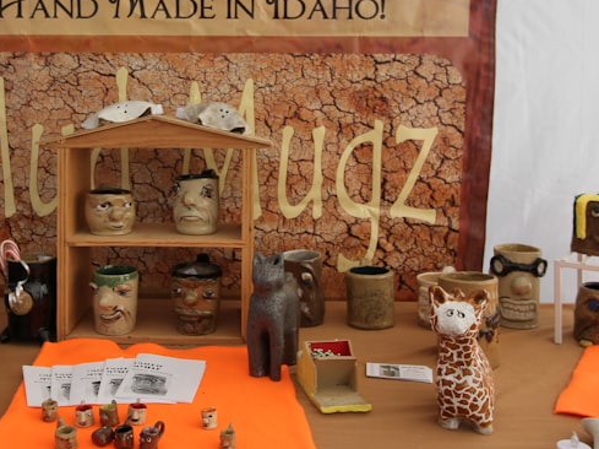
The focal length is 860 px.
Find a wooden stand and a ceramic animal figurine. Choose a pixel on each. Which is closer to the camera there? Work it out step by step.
Wooden stand: pixel (143, 231), depth ≈ 143.0 cm
Ceramic animal figurine: pixel (462, 360), depth ≈ 103.5 cm
Compare the depths: 103.5 < 143.0
Answer: ceramic animal figurine
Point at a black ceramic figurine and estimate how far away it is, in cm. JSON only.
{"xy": [272, 318], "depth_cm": 119.0}
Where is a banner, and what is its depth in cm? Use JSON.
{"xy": [190, 30], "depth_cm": 160.2}
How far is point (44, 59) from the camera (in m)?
1.608
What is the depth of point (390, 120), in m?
1.592
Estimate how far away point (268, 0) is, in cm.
159.2
